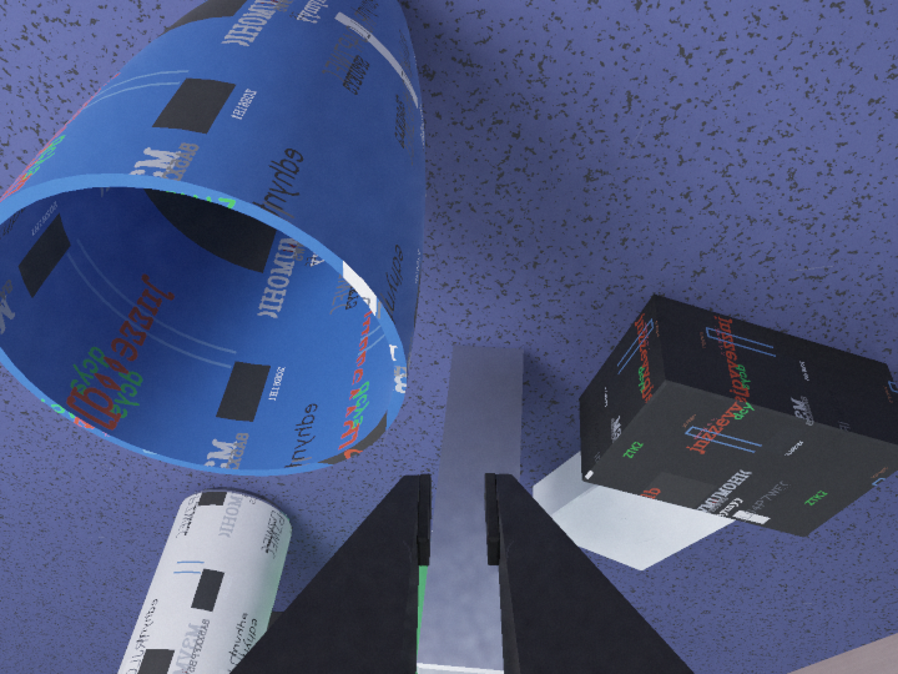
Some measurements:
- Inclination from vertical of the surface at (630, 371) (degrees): 0°
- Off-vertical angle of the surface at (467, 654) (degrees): 0°
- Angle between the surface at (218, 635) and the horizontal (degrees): 90°
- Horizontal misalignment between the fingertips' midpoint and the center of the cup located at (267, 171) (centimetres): 4.7 cm
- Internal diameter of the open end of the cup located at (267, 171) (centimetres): 6.2 cm
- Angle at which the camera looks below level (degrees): 43°
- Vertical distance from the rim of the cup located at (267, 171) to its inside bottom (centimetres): 10.3 cm
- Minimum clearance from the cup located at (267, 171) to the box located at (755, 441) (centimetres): 9.4 cm
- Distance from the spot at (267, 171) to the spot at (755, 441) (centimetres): 18.3 cm
